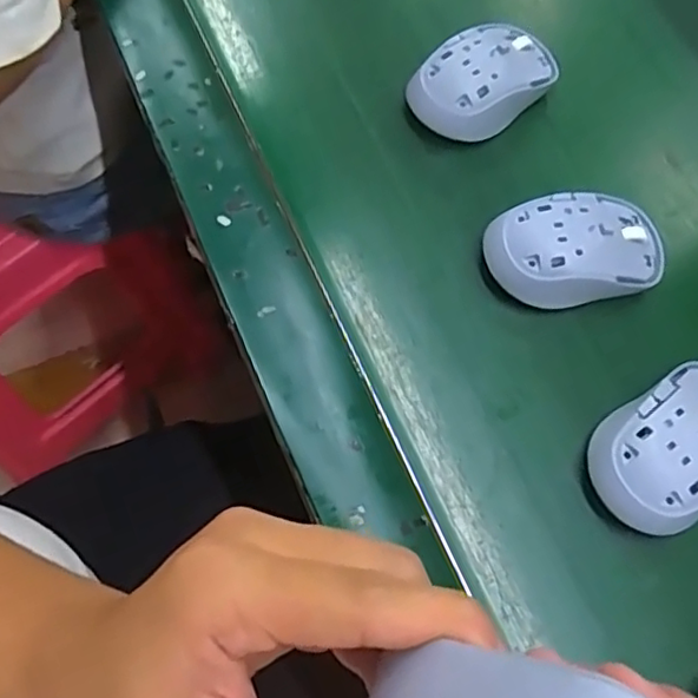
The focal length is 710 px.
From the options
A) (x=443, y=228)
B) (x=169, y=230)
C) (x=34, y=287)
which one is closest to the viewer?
(x=443, y=228)

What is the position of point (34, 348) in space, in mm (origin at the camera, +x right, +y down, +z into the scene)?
(-521, -1, 1172)

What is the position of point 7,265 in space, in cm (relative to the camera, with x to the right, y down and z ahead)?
(-33.7, -8.2, 69.8)

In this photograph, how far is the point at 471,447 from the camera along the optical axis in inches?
14.58

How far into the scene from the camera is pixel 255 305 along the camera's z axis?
0.391 meters

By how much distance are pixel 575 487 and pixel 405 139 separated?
0.235 m

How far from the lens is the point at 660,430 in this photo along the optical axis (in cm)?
34.5

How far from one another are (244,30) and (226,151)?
0.308ft

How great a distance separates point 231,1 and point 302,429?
29.3 cm

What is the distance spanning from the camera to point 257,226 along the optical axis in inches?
16.02

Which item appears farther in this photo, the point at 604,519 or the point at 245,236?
the point at 245,236

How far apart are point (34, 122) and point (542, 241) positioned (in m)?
0.417

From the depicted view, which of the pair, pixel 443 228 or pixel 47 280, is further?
pixel 47 280

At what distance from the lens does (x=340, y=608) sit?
6.97 inches

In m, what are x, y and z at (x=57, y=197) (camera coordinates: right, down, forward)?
(-0.262, -0.136, 0.635)

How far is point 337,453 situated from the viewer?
364 millimetres

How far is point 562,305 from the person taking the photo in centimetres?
39.6

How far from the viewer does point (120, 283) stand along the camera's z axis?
110.1cm

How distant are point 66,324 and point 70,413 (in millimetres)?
269

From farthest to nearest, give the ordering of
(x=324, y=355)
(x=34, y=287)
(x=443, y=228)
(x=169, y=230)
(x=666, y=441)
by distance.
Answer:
(x=169, y=230), (x=34, y=287), (x=443, y=228), (x=324, y=355), (x=666, y=441)

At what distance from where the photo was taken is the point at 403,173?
0.440 metres

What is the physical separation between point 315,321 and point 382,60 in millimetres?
202

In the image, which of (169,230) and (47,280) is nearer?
(47,280)
